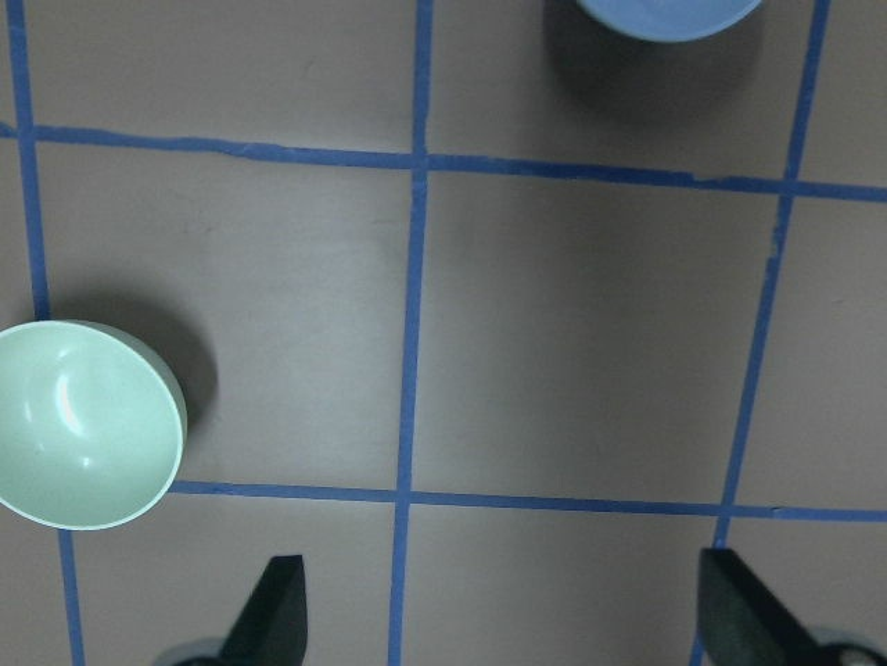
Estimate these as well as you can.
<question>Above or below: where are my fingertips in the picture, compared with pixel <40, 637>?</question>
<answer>In the picture, the fingertips are above pixel <40, 637>.</answer>
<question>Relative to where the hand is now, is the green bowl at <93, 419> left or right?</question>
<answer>Left, as far as I can tell.</answer>
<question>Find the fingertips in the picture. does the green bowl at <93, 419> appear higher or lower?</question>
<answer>The green bowl at <93, 419> is higher in the picture.</answer>
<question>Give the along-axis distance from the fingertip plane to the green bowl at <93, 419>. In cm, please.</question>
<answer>I'd say 26.6 centimetres.</answer>
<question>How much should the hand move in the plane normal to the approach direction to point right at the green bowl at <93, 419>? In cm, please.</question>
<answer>Shift 25.1 centimetres to the left and 2.9 centimetres down.</answer>
